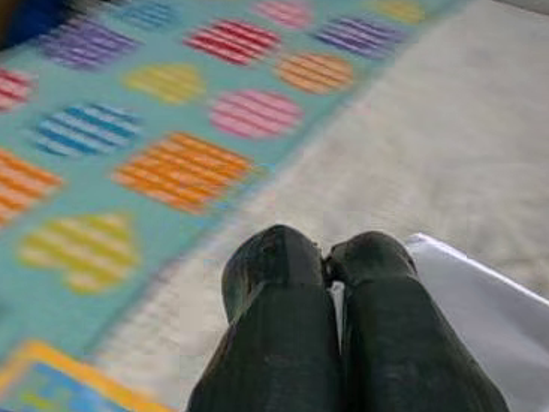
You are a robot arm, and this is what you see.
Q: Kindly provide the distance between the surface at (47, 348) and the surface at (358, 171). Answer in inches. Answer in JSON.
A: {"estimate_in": 17.1}
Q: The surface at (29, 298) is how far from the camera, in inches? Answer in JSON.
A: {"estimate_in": 22.7}
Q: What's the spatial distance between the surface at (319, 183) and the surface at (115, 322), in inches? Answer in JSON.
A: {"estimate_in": 12.3}
